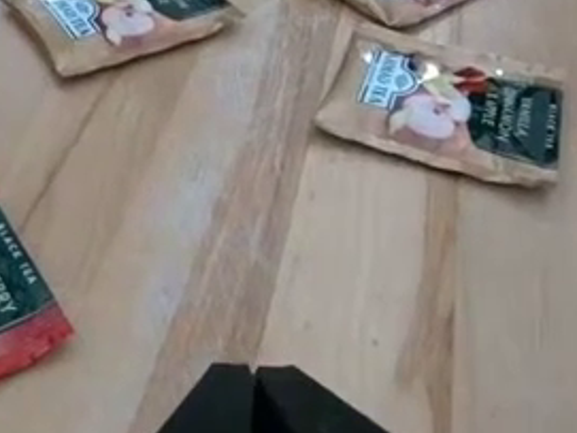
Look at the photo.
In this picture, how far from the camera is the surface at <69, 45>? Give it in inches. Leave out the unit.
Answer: 9.5
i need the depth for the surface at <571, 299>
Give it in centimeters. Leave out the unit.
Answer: 19.8
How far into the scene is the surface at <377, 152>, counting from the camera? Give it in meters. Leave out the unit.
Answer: 0.229
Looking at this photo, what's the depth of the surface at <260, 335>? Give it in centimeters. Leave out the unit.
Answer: 17.5
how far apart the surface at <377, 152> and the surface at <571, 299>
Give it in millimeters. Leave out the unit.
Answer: 71
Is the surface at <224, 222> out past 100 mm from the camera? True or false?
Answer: true
